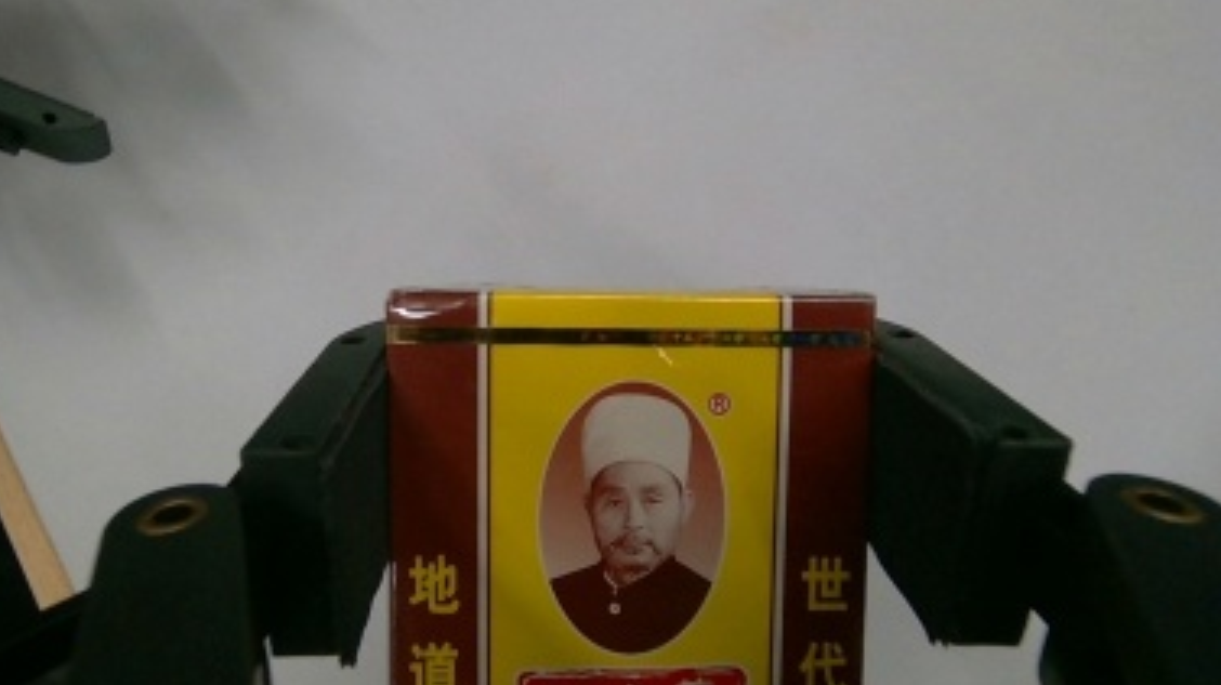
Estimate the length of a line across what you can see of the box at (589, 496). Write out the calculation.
True size ≈ 5.0 cm
Endpoints: (391, 496), (865, 496)
Apparent size = 865 - 391 = 474 px
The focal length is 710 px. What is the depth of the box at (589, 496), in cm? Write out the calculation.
Distance from the camera = focal length · true size / apparent size = 710 · 5.0 / 474 = 7.5 cm
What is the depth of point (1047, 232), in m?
0.231
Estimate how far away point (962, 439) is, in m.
0.063
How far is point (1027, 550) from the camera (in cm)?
6.3
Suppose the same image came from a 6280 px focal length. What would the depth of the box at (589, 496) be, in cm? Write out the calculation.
Distance from the camera = focal length · true size / apparent size = 6280 · 5.0 / 474 = 66.2 cm
